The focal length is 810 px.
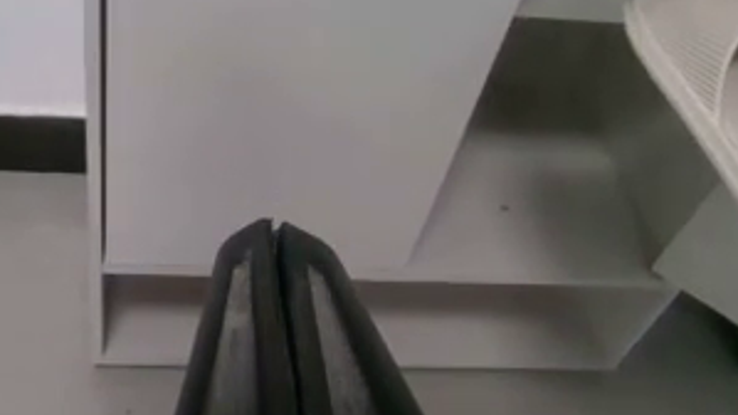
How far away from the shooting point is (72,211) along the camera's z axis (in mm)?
866

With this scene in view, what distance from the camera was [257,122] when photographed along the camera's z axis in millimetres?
590

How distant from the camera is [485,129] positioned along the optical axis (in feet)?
2.98

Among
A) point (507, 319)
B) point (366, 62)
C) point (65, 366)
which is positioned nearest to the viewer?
point (366, 62)

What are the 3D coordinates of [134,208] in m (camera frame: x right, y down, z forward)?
(-0.187, 0.000, 0.617)

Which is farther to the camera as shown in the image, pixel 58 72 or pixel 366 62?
pixel 58 72

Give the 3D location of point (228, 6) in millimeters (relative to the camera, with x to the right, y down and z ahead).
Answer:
(-93, -129, 521)

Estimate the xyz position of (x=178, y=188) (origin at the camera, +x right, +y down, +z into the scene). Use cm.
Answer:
(-15.0, -1.5, 61.4)

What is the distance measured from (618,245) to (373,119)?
1.162 feet

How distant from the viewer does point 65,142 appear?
888 millimetres

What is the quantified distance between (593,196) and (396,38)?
39.4 cm

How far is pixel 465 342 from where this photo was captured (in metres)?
0.90

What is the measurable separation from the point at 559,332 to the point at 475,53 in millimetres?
445

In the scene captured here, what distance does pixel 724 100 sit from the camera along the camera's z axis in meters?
0.49

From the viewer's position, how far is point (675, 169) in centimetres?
82.7

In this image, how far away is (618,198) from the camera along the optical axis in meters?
0.89

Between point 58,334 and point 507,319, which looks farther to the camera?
point 507,319

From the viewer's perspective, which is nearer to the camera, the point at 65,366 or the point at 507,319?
the point at 65,366

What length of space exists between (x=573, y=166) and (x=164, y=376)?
48.2 cm

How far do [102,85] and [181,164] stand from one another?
9.8cm

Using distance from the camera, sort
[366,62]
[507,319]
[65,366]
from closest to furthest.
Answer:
[366,62], [65,366], [507,319]

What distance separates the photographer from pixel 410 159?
0.65 m

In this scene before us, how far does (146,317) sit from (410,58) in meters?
0.39
